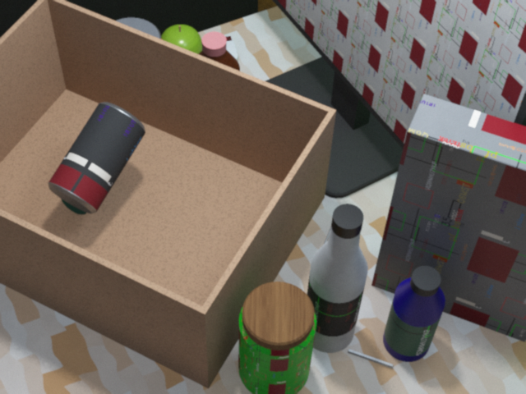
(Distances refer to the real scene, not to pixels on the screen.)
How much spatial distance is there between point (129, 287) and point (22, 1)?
71.6cm

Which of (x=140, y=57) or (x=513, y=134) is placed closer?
(x=513, y=134)

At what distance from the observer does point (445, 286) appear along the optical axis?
3.507 ft

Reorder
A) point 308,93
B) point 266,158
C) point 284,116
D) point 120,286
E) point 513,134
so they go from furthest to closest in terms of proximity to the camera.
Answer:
point 308,93 → point 266,158 → point 284,116 → point 120,286 → point 513,134

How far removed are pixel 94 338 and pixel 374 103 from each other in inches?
17.28

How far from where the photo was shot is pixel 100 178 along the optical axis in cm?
109.5

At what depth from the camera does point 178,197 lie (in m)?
1.196

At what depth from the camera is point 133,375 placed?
1053mm

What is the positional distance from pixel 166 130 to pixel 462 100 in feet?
1.423

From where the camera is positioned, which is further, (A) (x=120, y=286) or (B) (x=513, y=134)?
(A) (x=120, y=286)

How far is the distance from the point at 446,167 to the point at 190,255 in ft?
1.206

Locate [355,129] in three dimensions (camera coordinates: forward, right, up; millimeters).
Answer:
(1262, 124, 91)

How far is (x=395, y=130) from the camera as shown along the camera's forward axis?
113.7 cm

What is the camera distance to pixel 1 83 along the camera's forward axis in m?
1.150

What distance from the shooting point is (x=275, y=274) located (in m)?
1.125

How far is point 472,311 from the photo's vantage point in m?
1.085

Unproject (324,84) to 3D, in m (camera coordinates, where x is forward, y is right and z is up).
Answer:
(1.309, 0.085, 0.157)
